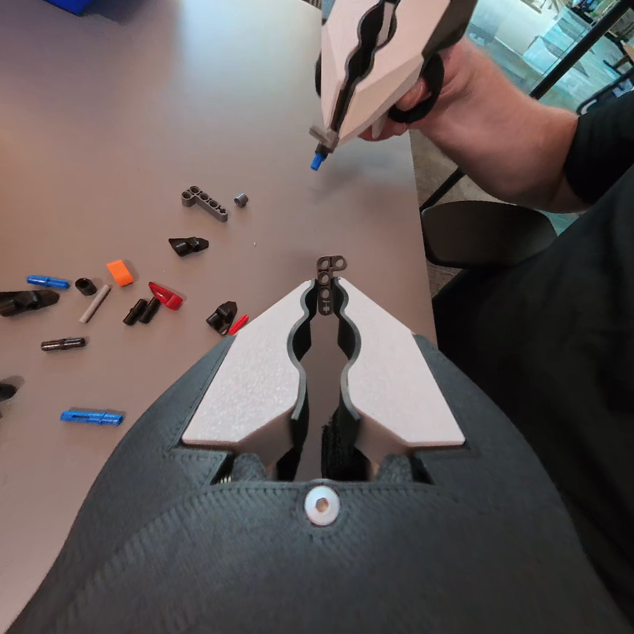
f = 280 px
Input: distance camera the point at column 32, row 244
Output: 0.162 metres
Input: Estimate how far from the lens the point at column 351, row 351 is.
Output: 0.100 metres
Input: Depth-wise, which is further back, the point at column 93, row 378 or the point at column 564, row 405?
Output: the point at column 564, row 405
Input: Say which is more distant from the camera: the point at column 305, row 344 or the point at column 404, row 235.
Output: the point at column 404, row 235
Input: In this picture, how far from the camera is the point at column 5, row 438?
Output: 0.132 metres
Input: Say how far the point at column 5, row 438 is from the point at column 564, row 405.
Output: 0.303 metres
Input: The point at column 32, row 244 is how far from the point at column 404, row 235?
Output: 0.272 metres
